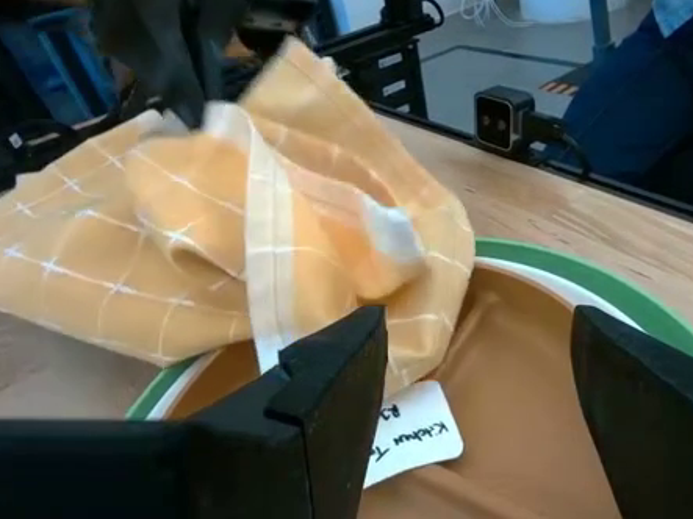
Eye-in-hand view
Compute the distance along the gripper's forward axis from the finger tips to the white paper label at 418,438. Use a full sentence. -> Looking down the gripper's axis, the fingertips are behind the white paper label at 418,438 by 0.068 metres.
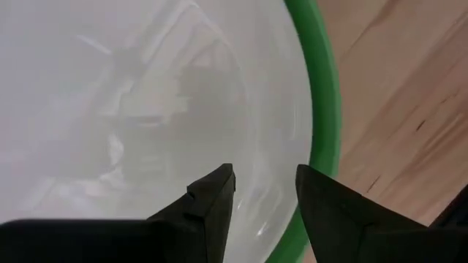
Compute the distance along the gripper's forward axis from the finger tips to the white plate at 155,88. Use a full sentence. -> Looking down the gripper's axis, the fingertips are behind the white plate at 155,88 by 0.035 metres.
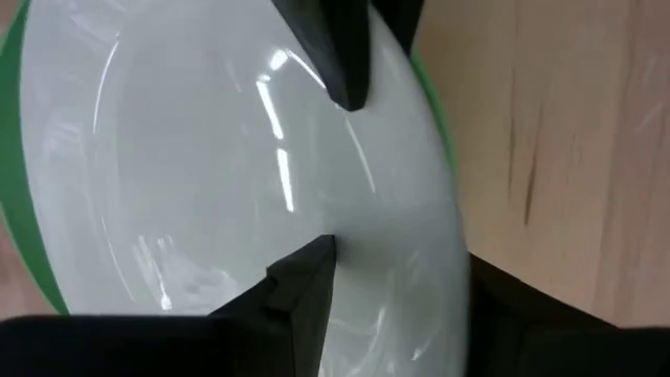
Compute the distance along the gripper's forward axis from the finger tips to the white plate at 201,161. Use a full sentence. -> Looking down the gripper's axis, the fingertips are behind the white plate at 201,161 by 0.029 metres.
